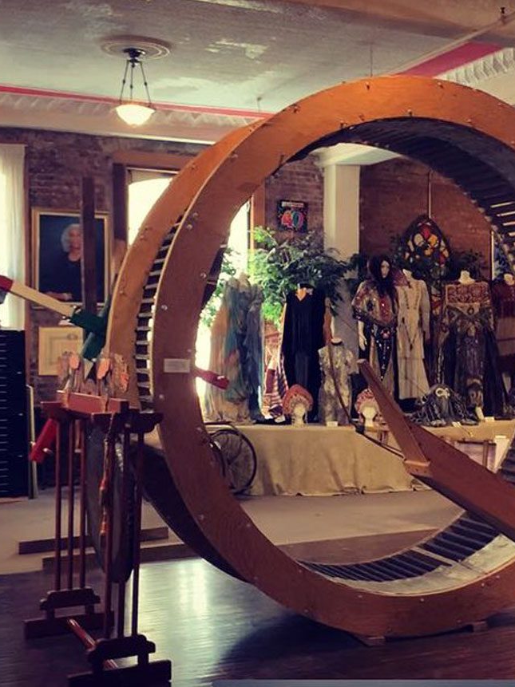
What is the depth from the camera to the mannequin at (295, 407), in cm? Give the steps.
Edges: (297, 384), (297, 425)
Actual size parallel to the image plane ≈ 36.7 cm
Apparent size = 425 − 384 = 41 px
Focal length ≈ 1050 px
Distance = focal length × actual size ÷ apparent size = 1050 × 36.7 ÷ 41 = 939.9 cm
